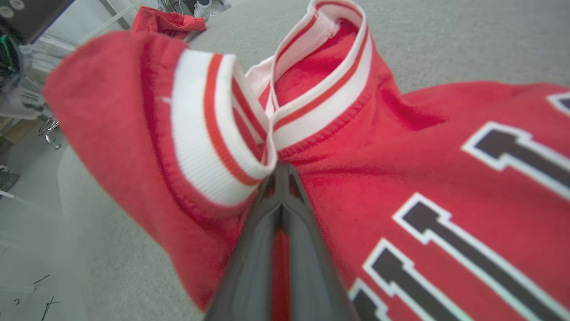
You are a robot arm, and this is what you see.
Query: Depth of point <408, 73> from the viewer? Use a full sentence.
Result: From the viewpoint of this photo, point <408, 73> is 13.9cm away.
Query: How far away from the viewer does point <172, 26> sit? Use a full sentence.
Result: The range from the camera to point <172, 26> is 35.8cm.
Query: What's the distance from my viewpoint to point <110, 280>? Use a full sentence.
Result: Seen from the camera, point <110, 280> lies at a depth of 13.0cm.
